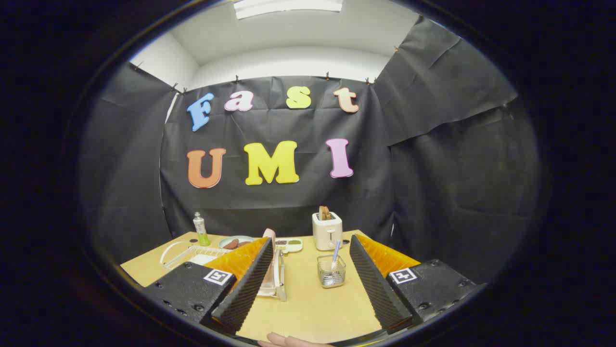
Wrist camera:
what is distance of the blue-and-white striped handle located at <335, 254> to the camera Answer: ~431 millimetres
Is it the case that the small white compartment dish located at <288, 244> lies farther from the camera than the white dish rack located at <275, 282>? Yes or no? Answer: Yes
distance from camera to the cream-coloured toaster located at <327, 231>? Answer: ~643 millimetres
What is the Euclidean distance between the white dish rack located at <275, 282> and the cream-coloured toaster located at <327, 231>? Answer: ~382 millimetres
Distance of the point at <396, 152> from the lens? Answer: ~995 millimetres
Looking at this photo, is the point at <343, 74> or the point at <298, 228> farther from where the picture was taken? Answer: The point at <343, 74>
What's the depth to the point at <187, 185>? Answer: ~839 millimetres
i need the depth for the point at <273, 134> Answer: ~998 millimetres
